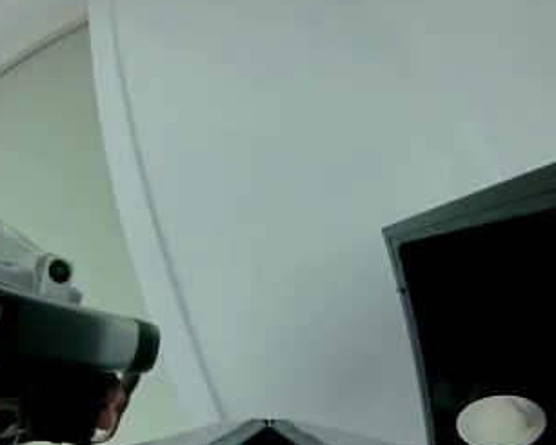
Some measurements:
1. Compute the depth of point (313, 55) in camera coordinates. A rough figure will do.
It's roughly 89 cm from the lens.
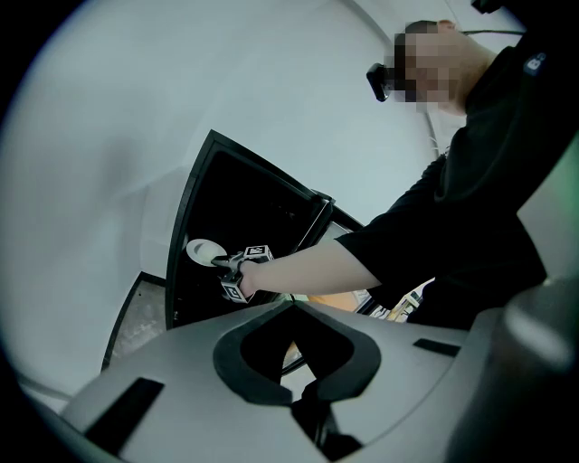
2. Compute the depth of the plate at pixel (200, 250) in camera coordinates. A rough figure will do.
It's roughly 42 cm from the lens.
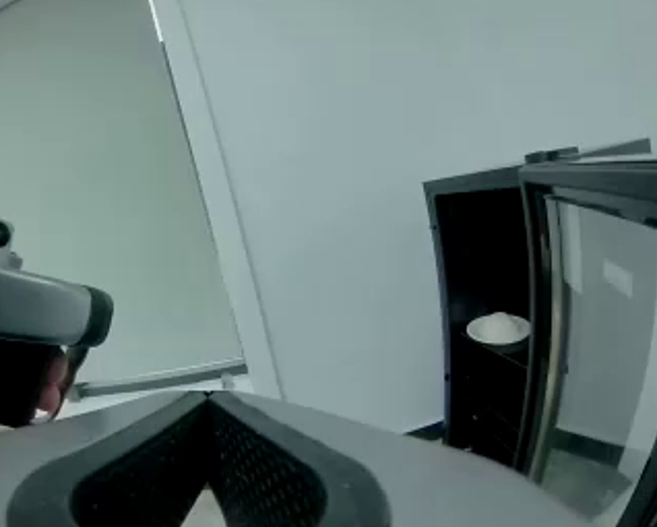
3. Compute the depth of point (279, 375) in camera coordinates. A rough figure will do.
It's roughly 111 cm from the lens.
